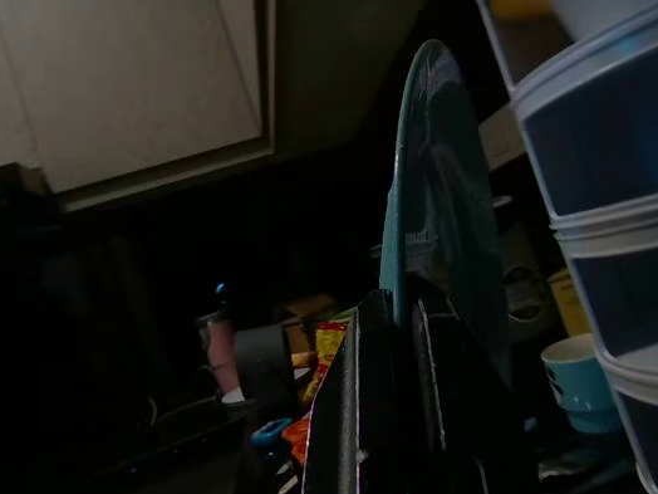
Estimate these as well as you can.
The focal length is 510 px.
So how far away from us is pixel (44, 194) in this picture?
36.3 inches.

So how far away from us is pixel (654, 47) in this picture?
10.2 inches.

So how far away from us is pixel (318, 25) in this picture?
24.4 inches.

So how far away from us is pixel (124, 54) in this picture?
36.7 inches.

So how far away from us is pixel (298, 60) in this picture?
27.7 inches.

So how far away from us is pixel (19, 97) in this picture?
36.2 inches.

